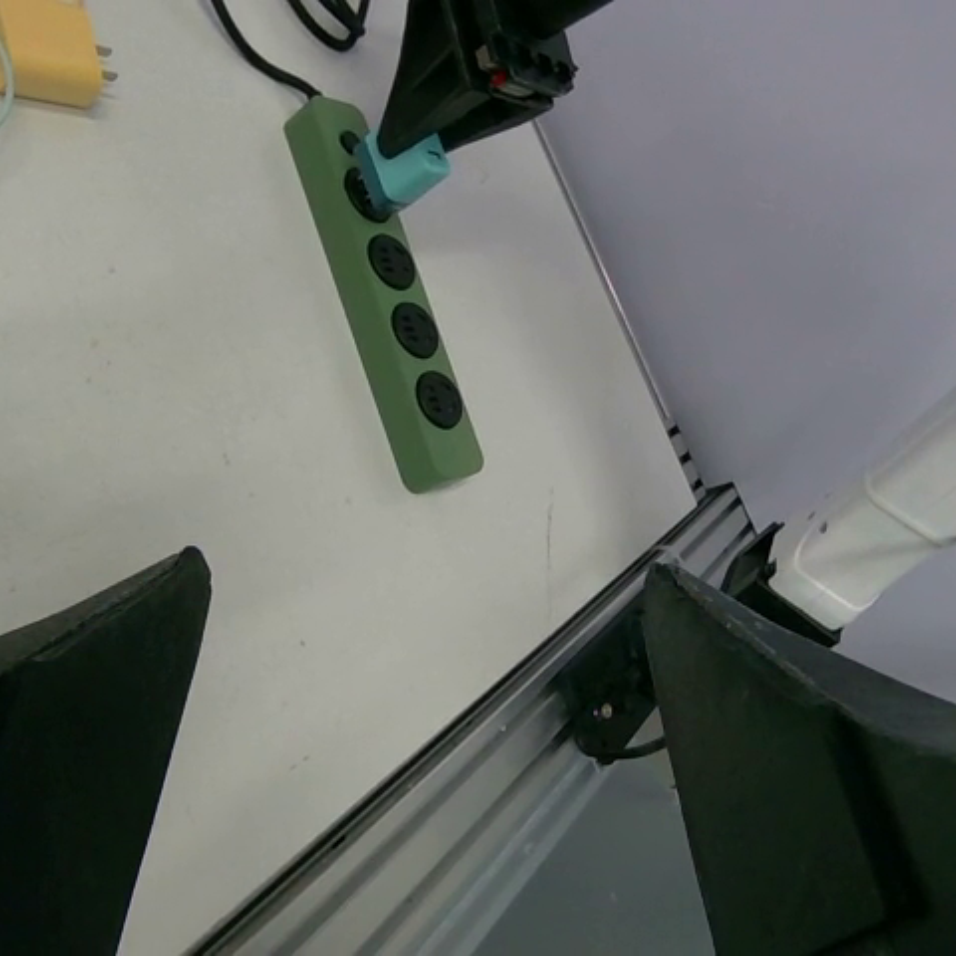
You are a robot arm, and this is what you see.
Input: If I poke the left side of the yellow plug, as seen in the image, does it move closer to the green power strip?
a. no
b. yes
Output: b
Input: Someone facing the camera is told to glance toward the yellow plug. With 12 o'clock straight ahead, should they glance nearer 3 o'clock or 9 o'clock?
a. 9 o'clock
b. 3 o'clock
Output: b
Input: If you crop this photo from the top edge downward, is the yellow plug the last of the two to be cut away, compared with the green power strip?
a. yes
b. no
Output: b
